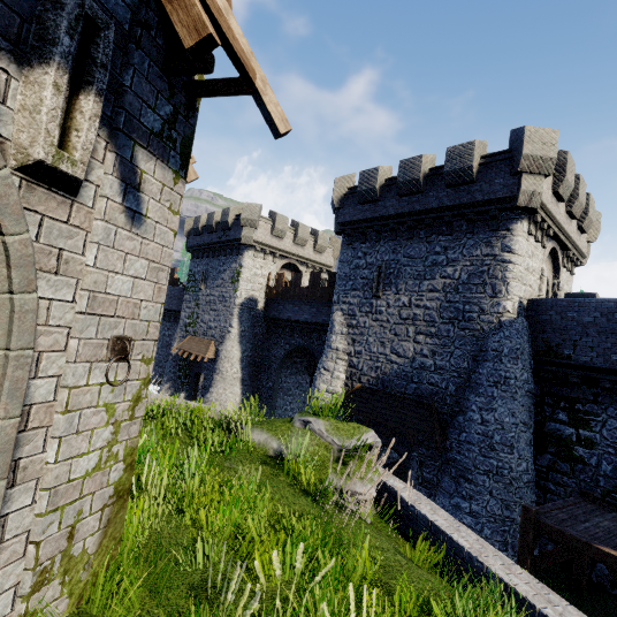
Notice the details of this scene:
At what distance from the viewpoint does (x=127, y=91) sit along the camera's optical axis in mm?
2911

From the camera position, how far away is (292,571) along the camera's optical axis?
408 centimetres

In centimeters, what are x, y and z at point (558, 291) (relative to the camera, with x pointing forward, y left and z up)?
(1951, -1308, 90)

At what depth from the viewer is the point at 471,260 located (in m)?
16.5

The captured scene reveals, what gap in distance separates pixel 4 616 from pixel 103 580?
85 cm

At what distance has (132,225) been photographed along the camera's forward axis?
10.3ft

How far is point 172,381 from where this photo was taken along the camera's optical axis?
34.5m

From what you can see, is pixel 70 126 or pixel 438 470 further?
pixel 438 470

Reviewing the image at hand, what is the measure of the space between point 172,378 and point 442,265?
89.0 ft

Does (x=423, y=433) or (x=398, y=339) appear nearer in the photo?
(x=423, y=433)

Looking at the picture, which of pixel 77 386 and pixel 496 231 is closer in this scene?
pixel 77 386

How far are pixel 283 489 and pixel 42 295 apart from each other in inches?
197

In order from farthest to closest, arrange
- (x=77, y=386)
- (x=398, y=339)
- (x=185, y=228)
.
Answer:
(x=185, y=228) > (x=398, y=339) > (x=77, y=386)

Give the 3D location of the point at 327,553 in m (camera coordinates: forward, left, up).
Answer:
(4.39, -0.22, -2.86)

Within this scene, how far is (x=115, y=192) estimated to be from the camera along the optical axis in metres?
2.93

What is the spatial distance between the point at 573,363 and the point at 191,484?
14.9 metres

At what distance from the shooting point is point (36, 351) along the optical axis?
2.52 m

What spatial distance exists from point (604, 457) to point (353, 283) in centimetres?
1292

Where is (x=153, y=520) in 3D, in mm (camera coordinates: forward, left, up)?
(4514, 1889, -2581)

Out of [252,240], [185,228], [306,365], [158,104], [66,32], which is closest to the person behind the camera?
[66,32]

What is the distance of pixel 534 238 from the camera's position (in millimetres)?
16440

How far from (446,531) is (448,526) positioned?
0.19m

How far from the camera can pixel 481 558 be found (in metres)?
5.14
